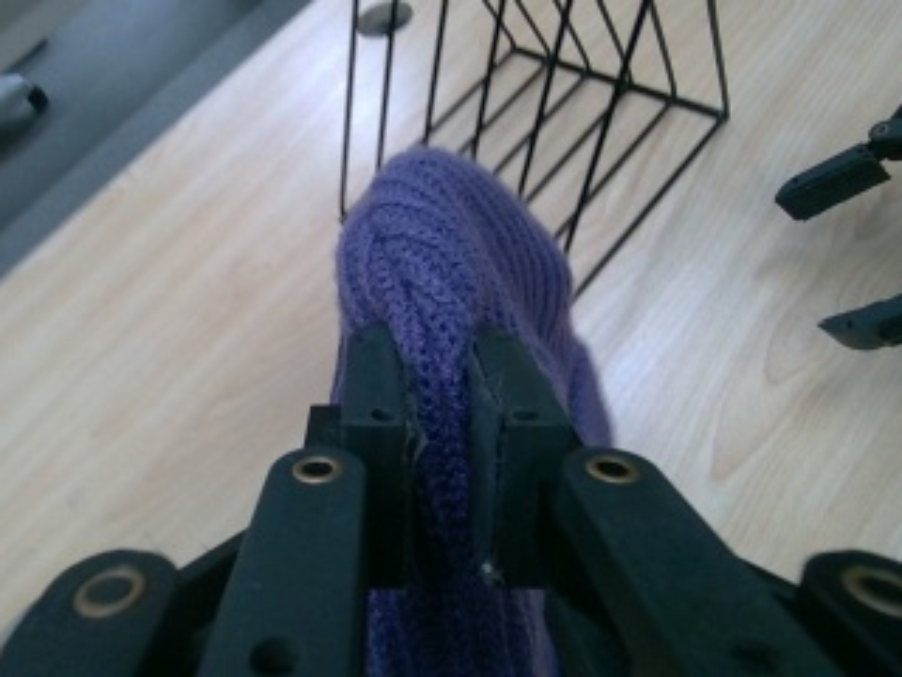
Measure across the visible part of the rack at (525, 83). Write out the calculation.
Physical span: about 23.5 cm
Opposite edges: (345, 146), (703, 146)
Span in the image = 703 - 345 = 358 px
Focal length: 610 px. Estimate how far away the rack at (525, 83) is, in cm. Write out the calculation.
Distance = focal length * physical span / span in the image = 610 * 23.5 / 358 = 40.0 cm
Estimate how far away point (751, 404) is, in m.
0.290
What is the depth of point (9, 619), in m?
0.336
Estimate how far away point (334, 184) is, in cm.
43.1
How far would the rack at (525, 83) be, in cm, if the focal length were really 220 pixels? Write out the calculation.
Distance = focal length * physical span / span in the image = 220 * 23.5 / 358 = 14.4 cm
